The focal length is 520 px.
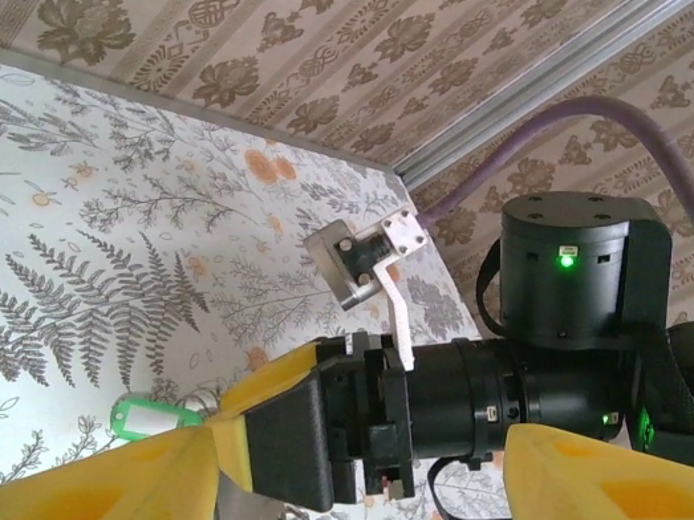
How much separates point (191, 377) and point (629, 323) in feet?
0.809

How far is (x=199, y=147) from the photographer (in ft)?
1.464

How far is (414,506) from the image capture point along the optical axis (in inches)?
16.90

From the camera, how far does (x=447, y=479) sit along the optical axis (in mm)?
490

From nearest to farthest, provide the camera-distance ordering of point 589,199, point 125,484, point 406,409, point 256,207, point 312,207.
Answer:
point 125,484, point 406,409, point 589,199, point 256,207, point 312,207

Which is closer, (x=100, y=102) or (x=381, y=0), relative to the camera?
(x=100, y=102)

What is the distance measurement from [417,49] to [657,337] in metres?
0.450

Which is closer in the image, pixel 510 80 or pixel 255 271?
pixel 255 271

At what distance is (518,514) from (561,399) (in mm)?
170

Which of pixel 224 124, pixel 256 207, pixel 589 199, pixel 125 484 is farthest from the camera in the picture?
pixel 224 124

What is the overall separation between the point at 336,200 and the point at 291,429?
0.395 m

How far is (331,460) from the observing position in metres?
0.230

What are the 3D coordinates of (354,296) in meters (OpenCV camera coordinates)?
(0.004, 0.017, 0.244)

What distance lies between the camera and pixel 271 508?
316 millimetres

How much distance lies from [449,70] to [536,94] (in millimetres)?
183

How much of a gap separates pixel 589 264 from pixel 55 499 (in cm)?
20.4

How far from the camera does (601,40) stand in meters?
0.700

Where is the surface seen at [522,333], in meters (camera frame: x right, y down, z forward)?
(0.081, 0.034, 0.238)

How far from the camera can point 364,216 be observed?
631mm

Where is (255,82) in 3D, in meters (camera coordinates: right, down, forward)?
(-0.091, -0.176, 0.513)

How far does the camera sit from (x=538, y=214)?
8.95 inches

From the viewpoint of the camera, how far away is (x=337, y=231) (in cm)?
24.2

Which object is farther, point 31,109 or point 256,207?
point 256,207
